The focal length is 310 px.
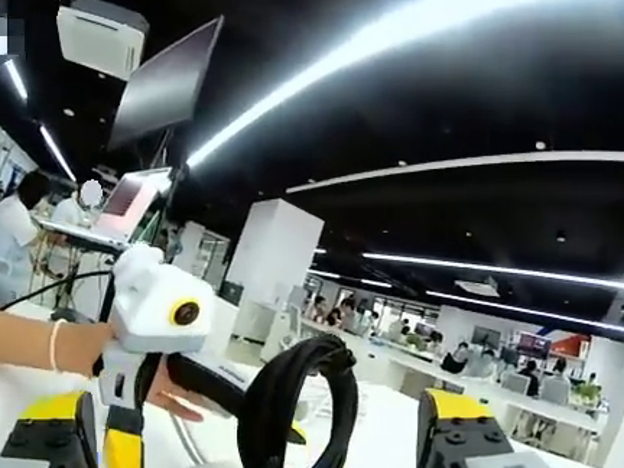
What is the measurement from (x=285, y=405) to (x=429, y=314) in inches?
229.21

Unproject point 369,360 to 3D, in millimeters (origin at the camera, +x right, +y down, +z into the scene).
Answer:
(570, 1162, 2660)

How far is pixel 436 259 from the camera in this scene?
192.29 inches

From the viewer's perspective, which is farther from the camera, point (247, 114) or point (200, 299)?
point (247, 114)

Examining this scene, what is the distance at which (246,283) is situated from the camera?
4.81 meters

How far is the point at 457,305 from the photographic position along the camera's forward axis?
5155 mm

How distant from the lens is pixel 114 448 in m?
0.11

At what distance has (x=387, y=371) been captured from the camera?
8.389 feet

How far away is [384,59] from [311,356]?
8.441 feet

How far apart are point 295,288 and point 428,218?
215.0 cm

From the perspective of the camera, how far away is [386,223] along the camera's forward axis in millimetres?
4833

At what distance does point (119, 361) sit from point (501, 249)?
4.80 metres

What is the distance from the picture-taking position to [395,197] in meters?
4.01

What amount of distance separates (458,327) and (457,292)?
2.100 feet

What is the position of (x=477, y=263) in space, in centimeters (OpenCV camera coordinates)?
(280.8, 41.8, 457.3)

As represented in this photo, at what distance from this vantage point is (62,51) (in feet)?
6.12

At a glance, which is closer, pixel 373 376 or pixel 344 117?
pixel 373 376

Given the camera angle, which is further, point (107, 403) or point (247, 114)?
point (247, 114)

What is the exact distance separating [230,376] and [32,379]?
245mm

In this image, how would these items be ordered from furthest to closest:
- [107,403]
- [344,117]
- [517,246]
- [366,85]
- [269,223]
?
[269,223] > [517,246] > [344,117] > [366,85] > [107,403]

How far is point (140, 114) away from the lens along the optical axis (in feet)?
2.73

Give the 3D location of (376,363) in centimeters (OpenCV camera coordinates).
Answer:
(63.2, 116.9, 260.4)

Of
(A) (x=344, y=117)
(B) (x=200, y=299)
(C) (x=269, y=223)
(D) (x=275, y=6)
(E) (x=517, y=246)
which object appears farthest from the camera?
(C) (x=269, y=223)
